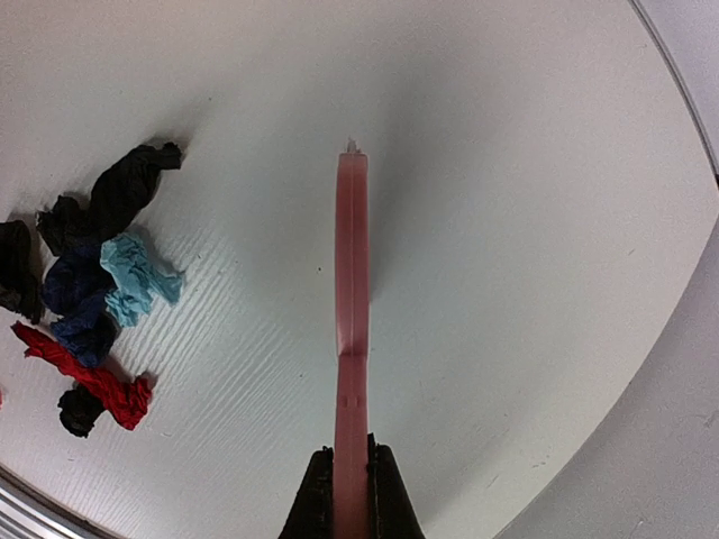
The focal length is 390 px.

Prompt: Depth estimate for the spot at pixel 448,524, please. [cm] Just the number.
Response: 32.9

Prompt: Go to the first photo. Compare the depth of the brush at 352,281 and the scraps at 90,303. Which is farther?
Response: scraps

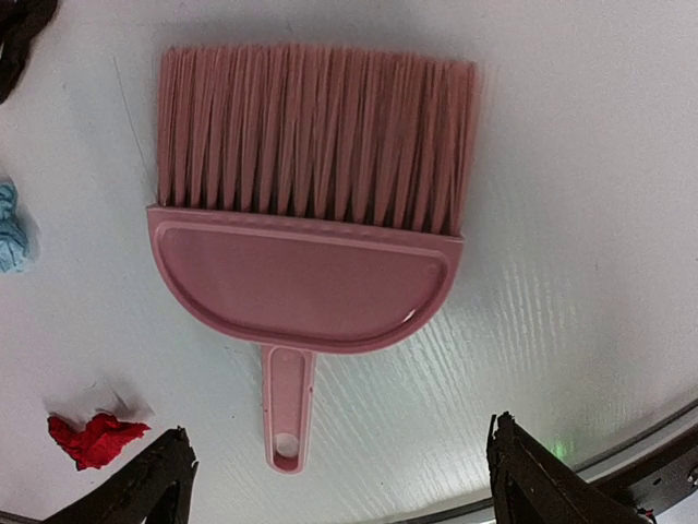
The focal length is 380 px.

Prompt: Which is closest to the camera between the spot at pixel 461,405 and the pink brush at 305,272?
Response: pink brush at 305,272

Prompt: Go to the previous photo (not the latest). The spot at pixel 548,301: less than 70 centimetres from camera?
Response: Yes.

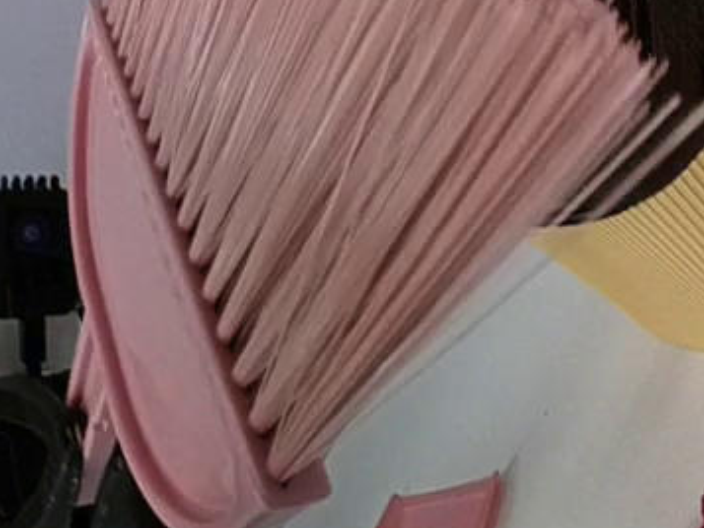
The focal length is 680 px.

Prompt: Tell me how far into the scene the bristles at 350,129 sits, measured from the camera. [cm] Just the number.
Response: 6.8

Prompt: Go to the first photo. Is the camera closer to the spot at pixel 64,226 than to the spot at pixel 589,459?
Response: Yes.

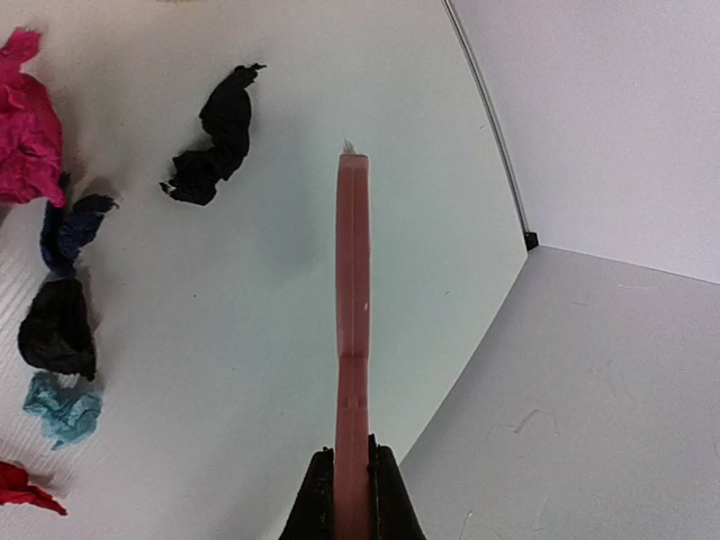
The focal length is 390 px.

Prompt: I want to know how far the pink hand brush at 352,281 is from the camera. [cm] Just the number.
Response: 11.8

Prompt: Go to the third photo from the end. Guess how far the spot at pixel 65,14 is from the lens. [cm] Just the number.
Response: 11.6

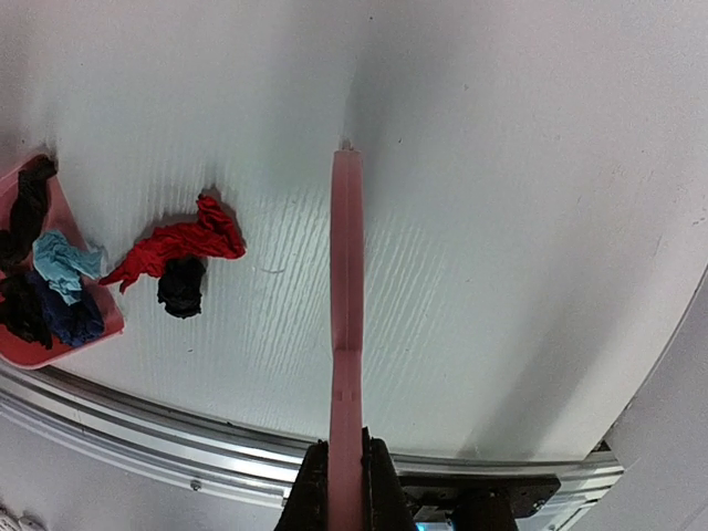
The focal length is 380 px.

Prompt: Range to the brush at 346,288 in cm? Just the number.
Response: 11.2

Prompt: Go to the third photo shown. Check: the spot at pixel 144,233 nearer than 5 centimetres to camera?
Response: No.

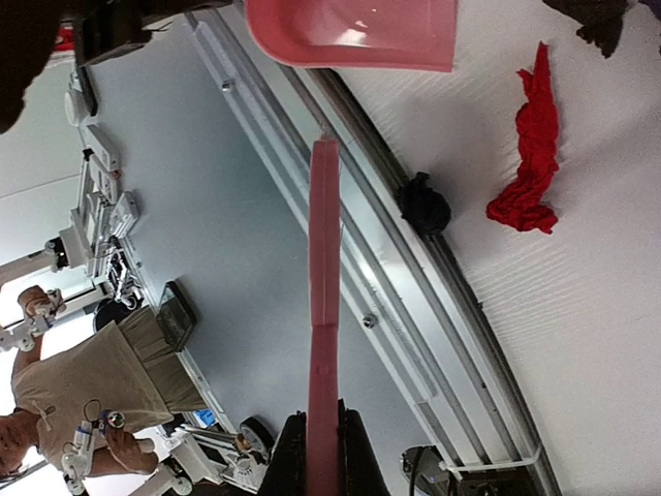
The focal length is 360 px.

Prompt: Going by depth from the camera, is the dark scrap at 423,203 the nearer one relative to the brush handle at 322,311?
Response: No.

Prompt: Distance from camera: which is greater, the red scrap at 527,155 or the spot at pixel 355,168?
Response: spot at pixel 355,168

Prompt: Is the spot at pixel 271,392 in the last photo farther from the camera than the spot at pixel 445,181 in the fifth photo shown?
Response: Yes.

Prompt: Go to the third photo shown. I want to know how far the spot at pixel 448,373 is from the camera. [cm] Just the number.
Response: 71.8

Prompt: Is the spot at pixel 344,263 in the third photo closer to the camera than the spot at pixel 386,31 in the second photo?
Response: Yes.

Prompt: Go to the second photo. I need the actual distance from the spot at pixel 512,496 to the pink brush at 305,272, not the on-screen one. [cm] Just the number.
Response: 10.1

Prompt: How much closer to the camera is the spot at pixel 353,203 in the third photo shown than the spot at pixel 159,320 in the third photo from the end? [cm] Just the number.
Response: 16.4

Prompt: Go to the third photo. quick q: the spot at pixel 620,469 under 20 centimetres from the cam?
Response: No.

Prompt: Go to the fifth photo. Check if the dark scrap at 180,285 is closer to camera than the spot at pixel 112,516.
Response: Yes.

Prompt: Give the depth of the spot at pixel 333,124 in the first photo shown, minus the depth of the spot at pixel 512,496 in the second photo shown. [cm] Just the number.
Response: 13.8

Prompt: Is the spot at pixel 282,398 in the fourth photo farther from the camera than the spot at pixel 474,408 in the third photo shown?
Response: No.

